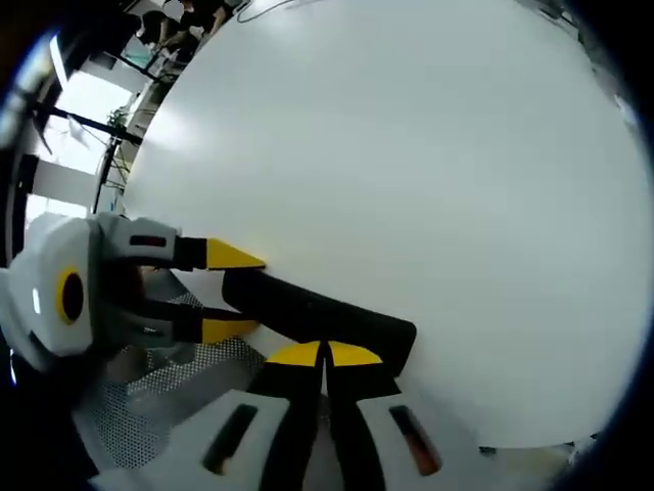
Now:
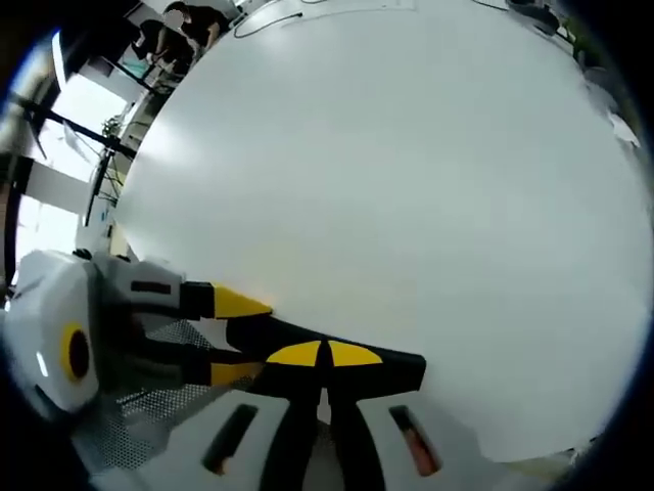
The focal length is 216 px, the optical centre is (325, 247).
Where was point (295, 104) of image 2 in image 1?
[295, 78]
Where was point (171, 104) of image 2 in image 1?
[176, 89]
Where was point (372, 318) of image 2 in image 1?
[364, 278]
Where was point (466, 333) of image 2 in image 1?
[462, 299]
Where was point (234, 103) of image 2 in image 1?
[237, 81]
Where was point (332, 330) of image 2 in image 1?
[323, 290]
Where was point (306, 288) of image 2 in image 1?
[299, 249]
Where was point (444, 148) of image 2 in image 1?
[438, 113]
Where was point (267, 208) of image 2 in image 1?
[265, 174]
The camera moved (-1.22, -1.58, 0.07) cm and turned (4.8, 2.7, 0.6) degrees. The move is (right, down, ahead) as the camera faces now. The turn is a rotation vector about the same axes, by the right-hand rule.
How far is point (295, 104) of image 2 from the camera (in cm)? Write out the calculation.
Match in image 1: (295, 78)
Lens distortion: too large to triangulate
Depth by eye ≈ 19.8 cm
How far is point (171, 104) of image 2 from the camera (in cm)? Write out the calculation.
Match in image 1: (176, 89)
Lens distortion: too large to triangulate
Depth by eye ≈ 41.4 cm
